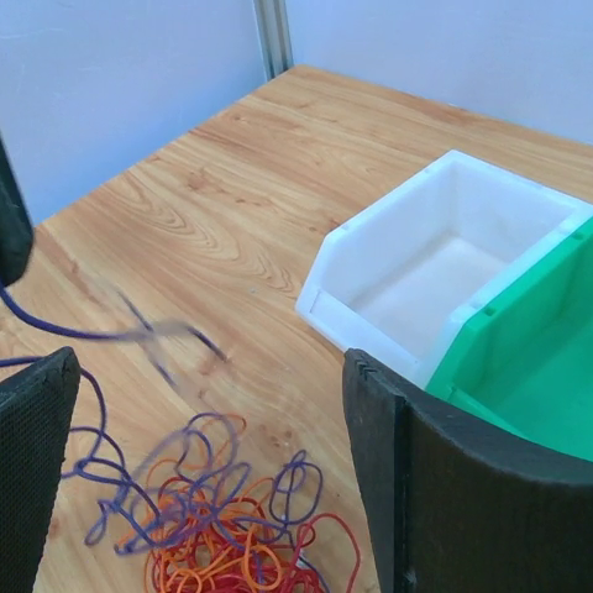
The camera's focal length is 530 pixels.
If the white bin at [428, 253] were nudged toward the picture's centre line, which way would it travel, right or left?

Left

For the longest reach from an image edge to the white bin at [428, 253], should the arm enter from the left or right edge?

Left

